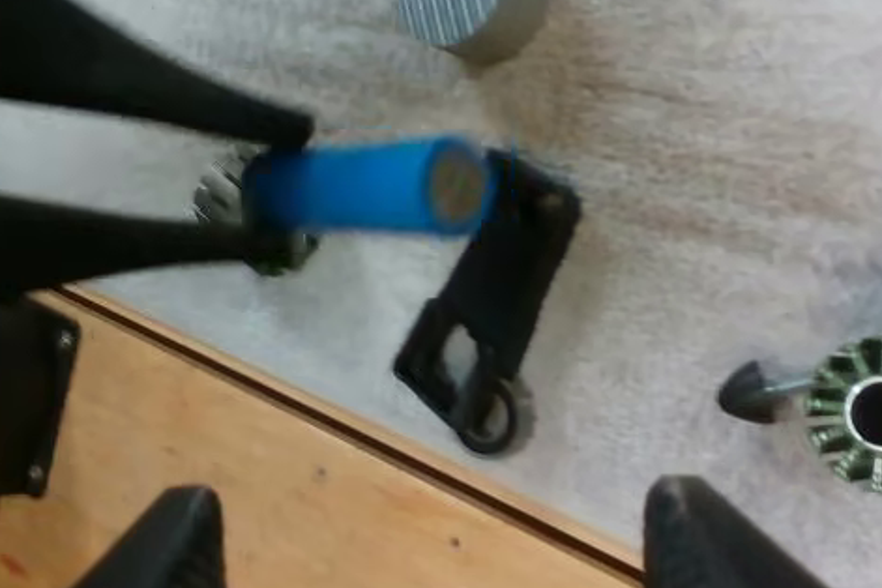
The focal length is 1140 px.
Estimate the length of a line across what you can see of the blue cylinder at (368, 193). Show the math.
Physical size ≈ 1.6 cm
Edges: (368, 147), (368, 229)
Apparent size = 229 − 147 = 82 px
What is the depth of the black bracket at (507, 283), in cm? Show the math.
Physical size ≈ 9.2 cm
Edges: (446, 419), (554, 181)
Apparent size = √((554 − 446)² + (419 − 181)²) = 261 px
Distance = focal length × physical size / apparent size = 1140 × 9.2 / 261 = 40.2 cm
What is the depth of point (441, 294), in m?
0.414
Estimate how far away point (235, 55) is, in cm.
51.6
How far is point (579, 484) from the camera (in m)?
0.389
